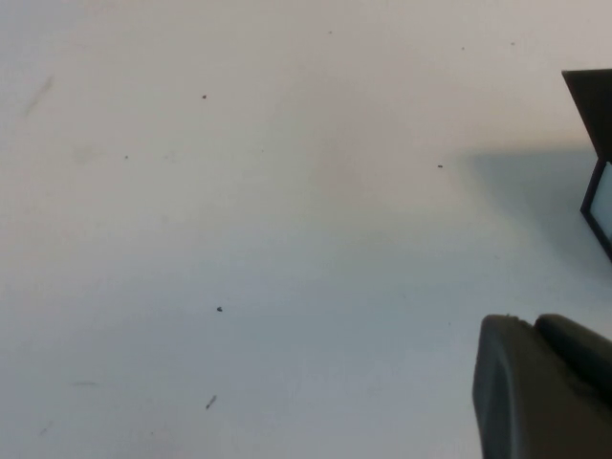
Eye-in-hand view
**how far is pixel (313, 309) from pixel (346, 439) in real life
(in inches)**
Approximately 2.5 in

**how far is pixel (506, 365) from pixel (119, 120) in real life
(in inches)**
Approximately 13.7 in

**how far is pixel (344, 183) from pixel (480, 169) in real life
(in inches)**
Approximately 3.1 in

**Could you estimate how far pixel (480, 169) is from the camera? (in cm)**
Approximately 33.3 cm

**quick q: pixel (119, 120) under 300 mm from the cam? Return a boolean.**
False

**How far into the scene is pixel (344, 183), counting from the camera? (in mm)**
Approximately 330 mm

